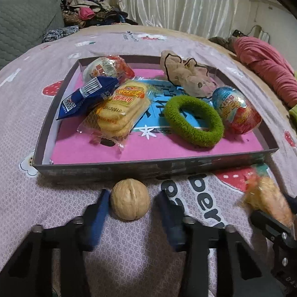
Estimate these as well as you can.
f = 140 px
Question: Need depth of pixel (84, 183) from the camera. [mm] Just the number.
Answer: 116

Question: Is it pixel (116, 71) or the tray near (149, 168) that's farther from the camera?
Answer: pixel (116, 71)

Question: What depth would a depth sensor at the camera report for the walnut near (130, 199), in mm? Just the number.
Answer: 100

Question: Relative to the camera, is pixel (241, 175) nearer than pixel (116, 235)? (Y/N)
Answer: N

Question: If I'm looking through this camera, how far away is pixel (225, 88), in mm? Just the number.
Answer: 166

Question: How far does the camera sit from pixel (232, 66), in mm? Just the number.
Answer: 427

